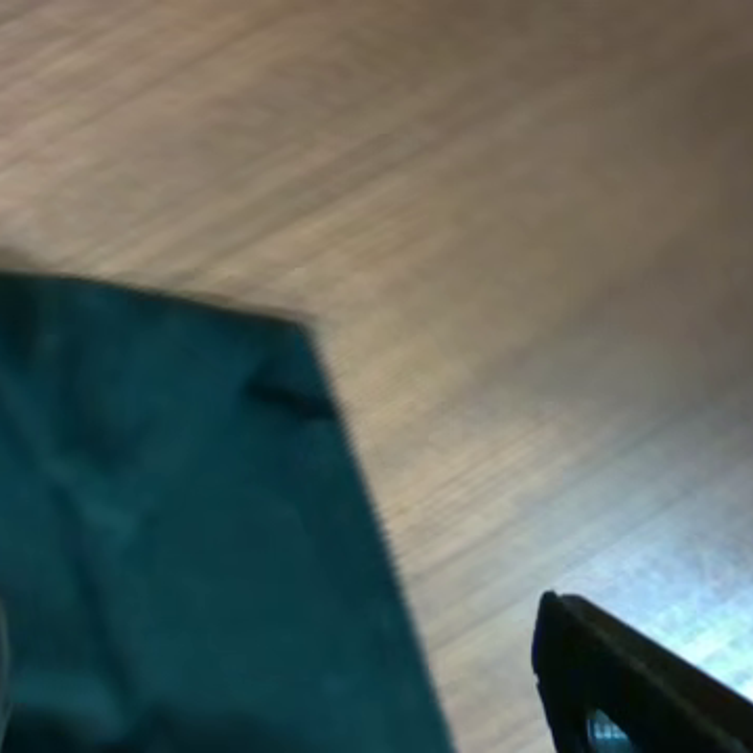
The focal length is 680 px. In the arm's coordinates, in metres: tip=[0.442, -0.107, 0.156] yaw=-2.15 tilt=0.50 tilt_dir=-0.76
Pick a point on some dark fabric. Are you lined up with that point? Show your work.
Dark fabric: at (51, 440)
Spot straight below the gripper: (247, 492)
Error right in the picture ≈ -0.073 m
Error up in the picture ≈ 0.020 m
Picture right, in the arm's axes = (cos(yaw), sin(yaw)) = (cos(-2.15), sin(-2.15)) = (-0.547, -0.837)
Picture up, in the arm's axes = (-sin(yaw), cos(yaw)) = (0.837, -0.547)
Move = error right × picture right + error up × picture up = -0.073 × (-0.547, -0.837) + 0.020 × (0.837, -0.547) = (0.057, 0.050) m
Goal = tip + move = (0.442, -0.107) + (0.057, 0.050) = (0.499, -0.057) m
Distance to move = √(0.057² + 0.050²) = 0.076 m
Lined up (within 0.02 m)? 0.076 ≥ 0.02, so no
